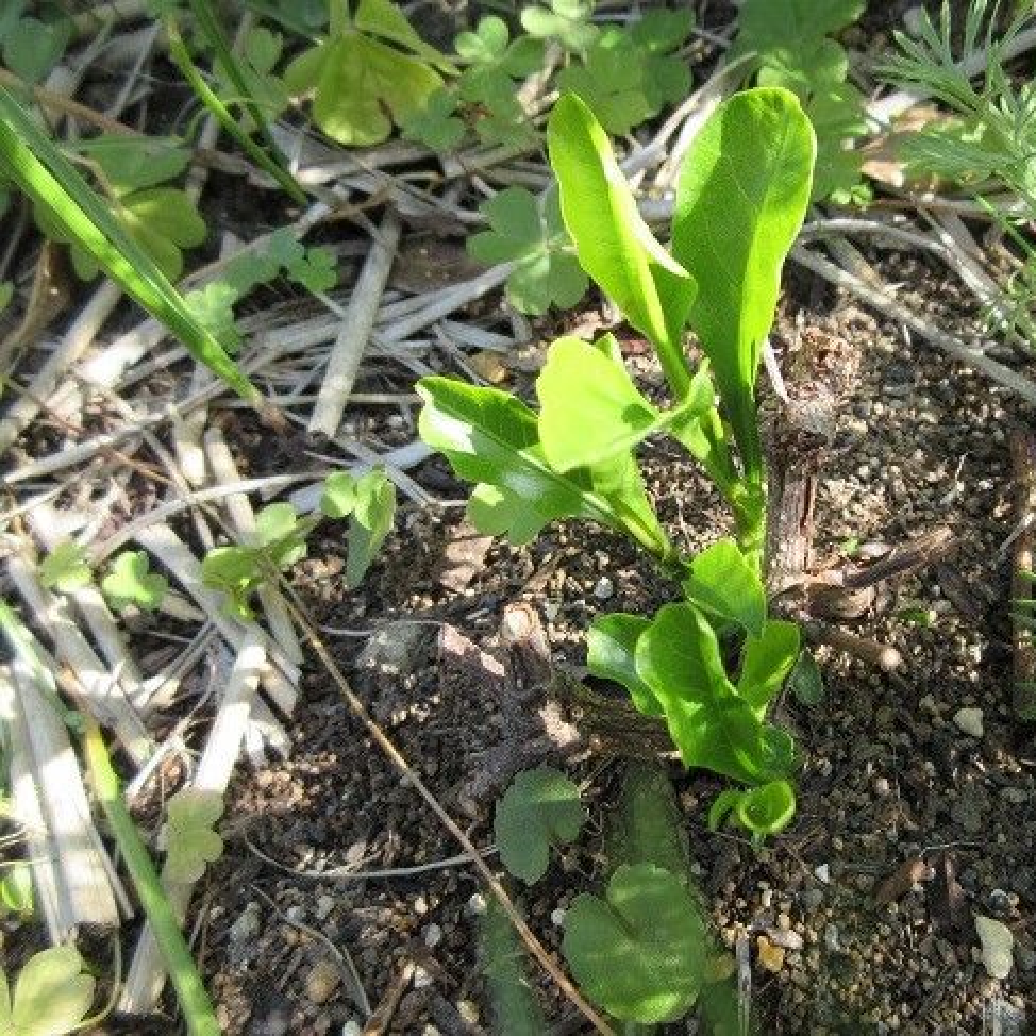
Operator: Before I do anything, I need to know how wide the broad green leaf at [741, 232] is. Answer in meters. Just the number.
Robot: 0.019
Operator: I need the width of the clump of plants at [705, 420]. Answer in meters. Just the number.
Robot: 0.053
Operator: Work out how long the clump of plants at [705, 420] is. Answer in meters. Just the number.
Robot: 0.118
